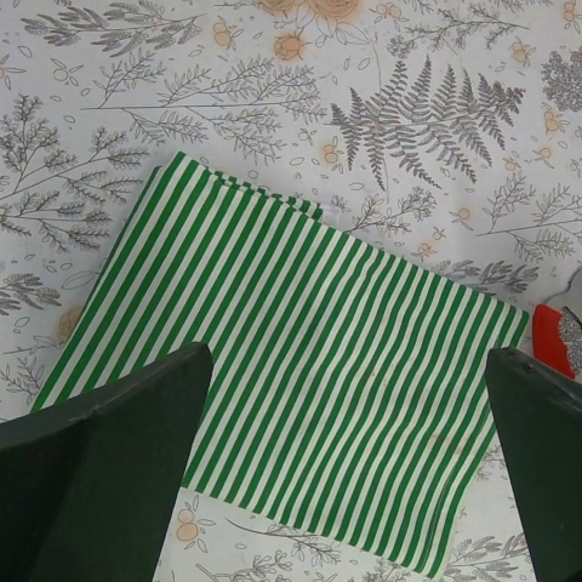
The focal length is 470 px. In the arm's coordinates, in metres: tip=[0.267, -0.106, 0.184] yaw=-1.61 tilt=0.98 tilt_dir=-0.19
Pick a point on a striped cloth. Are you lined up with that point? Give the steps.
Striped cloth: at (346, 431)
Spot straight below the gripper: (294, 348)
Gap right in the picture ≈ 0.035 m
Gap up in the picture ≈ -0.055 m
Picture right, in the arm's axes = (cos(yaw), sin(yaw)) = (cos(-1.61), sin(-1.61)) = (-0.039, -0.999)
Picture up, in the arm's axes = (-sin(yaw), cos(yaw)) = (0.999, -0.039)
Move = gap right · picture right + gap up · picture up = 0.035 · (-0.039, -0.999) + (-0.055) · (0.999, -0.039) = (-0.056, -0.033) m
Target = tip + move = (0.267, -0.106) + (-0.056, -0.033) = (0.211, -0.139) m
Length of the move = √((-0.056)² + (-0.033)²) = 0.065 m
Lined up (within 0.02 m)? 0.065 ≥ 0.02, so no
